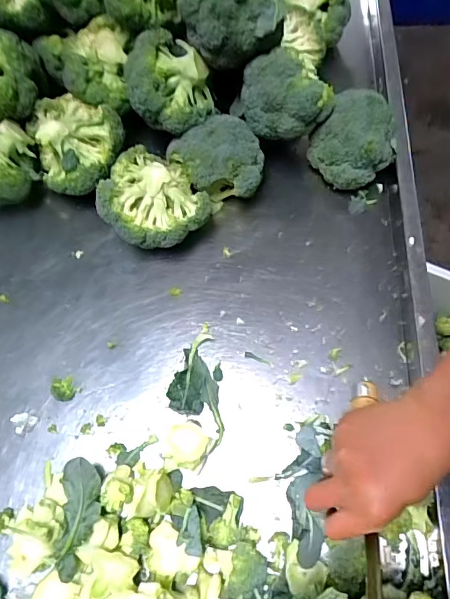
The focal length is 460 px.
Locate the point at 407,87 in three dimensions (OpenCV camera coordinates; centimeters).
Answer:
(64.9, -75.5, 164.3)

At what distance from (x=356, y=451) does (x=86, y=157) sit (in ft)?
1.548

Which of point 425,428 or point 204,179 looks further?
point 204,179

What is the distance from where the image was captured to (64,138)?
57.2cm

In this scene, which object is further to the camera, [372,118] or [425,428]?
[372,118]

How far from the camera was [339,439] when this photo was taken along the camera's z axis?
358 mm

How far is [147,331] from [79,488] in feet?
0.626

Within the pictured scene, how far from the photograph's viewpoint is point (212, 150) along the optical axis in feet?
1.807

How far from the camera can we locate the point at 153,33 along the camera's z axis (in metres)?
0.550

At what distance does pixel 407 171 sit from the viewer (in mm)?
605

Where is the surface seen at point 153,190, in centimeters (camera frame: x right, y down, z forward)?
(-8.4, -12.8, 54.4)

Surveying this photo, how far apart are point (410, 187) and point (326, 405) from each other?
0.983 ft

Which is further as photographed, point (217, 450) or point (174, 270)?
point (174, 270)

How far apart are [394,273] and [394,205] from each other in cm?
10.1

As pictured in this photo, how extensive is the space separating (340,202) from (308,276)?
4.66 inches

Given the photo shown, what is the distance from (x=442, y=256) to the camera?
1.447 m

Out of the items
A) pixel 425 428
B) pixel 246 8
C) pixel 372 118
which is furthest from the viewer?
pixel 372 118

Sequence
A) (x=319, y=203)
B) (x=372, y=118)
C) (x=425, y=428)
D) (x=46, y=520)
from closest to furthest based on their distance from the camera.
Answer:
(x=425, y=428) → (x=46, y=520) → (x=372, y=118) → (x=319, y=203)

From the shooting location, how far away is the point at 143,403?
1.728ft

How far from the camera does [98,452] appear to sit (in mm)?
507

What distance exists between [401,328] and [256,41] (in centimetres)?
36.6

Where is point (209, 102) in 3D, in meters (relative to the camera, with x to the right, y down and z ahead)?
(-0.019, -0.249, 0.583)

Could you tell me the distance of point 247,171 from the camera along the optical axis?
56.3 centimetres
